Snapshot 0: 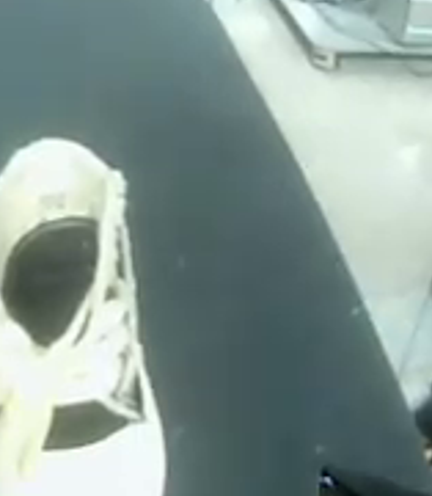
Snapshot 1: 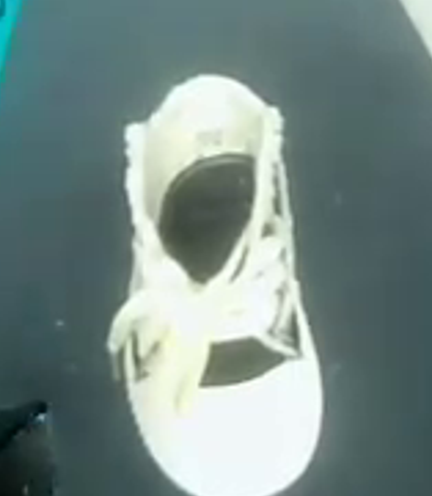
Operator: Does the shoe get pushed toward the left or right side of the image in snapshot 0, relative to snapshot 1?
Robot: left
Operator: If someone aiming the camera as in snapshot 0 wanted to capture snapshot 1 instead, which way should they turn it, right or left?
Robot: left
